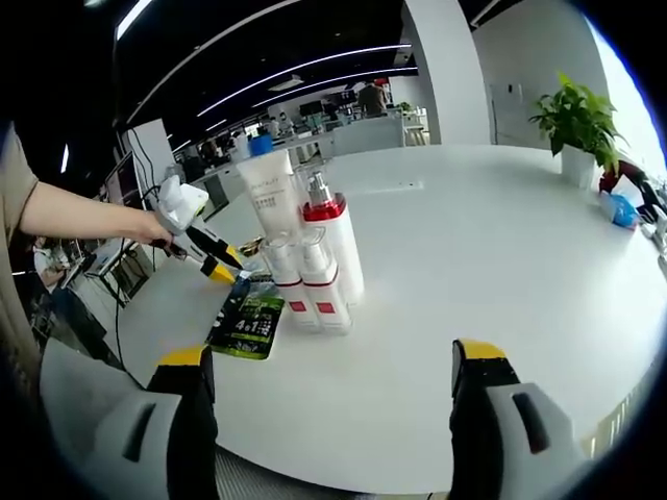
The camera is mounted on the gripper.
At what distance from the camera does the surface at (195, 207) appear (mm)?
275 millimetres, roughly.
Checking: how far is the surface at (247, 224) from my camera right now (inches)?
Somewhere near 22.7 inches.
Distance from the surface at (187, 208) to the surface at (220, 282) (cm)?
Roughly 15.6 centimetres.
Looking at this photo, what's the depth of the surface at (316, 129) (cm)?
Depth: 425.9 centimetres.
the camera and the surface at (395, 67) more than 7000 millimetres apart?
No.
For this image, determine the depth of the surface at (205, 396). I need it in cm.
The camera is 6.2 centimetres from the surface at (205, 396).
